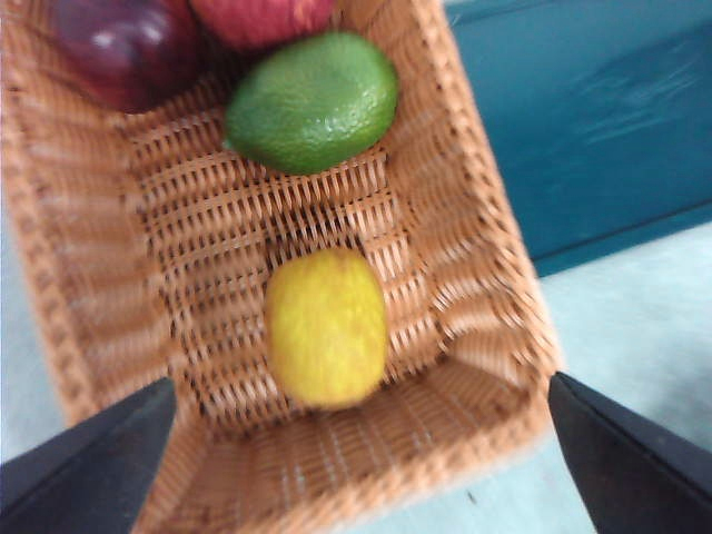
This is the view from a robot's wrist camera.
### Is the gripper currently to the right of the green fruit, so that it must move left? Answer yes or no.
yes

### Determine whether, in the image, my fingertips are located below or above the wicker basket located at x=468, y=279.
below

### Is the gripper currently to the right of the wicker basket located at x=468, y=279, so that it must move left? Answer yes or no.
no

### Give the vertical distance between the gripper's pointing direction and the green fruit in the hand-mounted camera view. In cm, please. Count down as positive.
-6.1

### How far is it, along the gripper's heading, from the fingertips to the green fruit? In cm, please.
12.0

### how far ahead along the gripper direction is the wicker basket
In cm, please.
11.2

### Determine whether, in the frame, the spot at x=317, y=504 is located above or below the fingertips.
below

